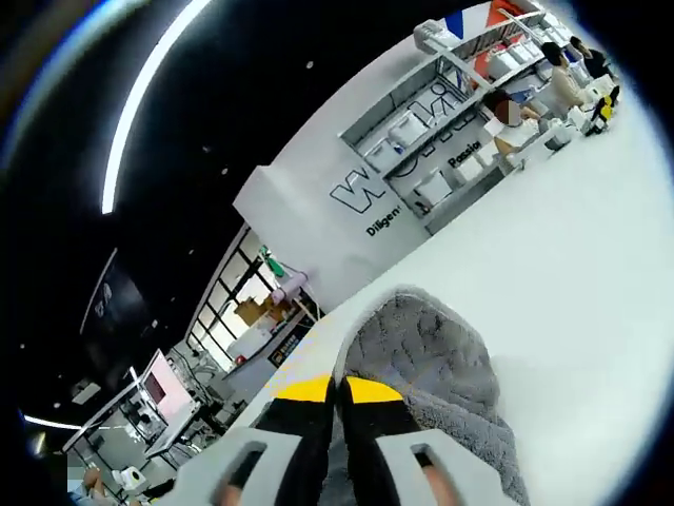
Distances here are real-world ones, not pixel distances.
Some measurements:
range the spot at pixel (x=292, y=194) to the spot at pixel (x=210, y=294) = 3.61 m
the spot at pixel (x=210, y=294) z distance from camera = 4.71 m
the spot at pixel (x=311, y=172)-the spot at pixel (x=454, y=300) closer to camera = The spot at pixel (x=454, y=300)
camera range to the spot at pixel (x=292, y=194) = 2.59 m
d(the spot at pixel (x=454, y=300), the spot at pixel (x=351, y=265)) = 2.35 m
the spot at pixel (x=351, y=265) z distance from camera = 2.69 m
